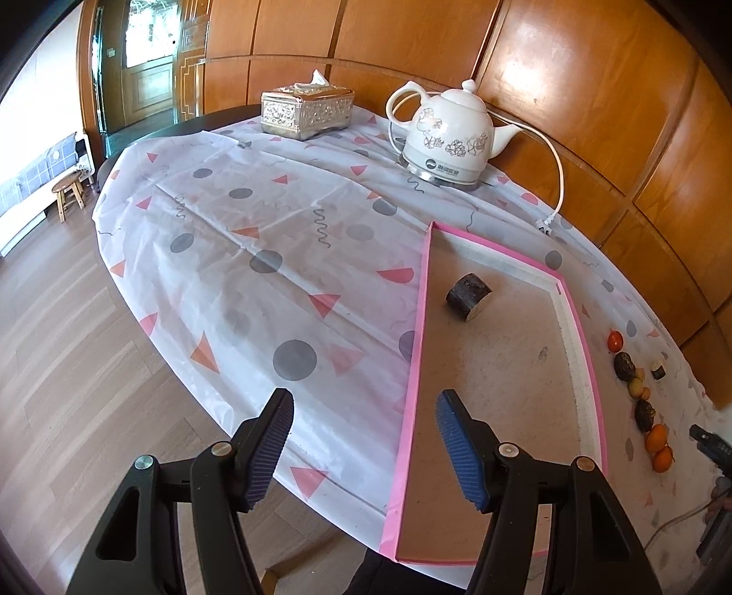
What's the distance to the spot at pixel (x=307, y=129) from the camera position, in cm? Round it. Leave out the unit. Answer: 44
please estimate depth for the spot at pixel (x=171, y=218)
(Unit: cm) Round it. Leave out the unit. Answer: 26
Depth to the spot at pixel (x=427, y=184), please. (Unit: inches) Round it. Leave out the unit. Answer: 15
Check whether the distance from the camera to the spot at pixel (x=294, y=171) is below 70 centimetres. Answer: yes
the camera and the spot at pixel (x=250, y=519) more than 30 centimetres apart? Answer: yes
